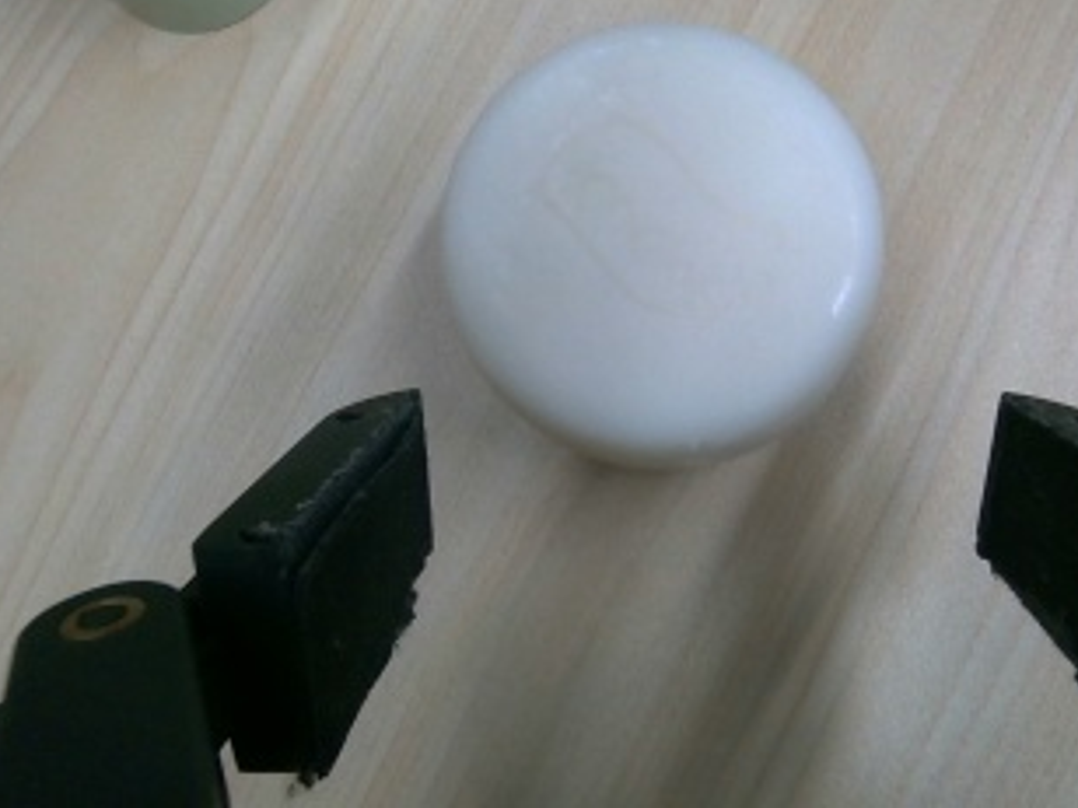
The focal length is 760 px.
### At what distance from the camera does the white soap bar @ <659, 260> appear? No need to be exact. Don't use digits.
Ten centimetres

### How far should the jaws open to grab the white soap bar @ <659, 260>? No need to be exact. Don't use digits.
Six centimetres

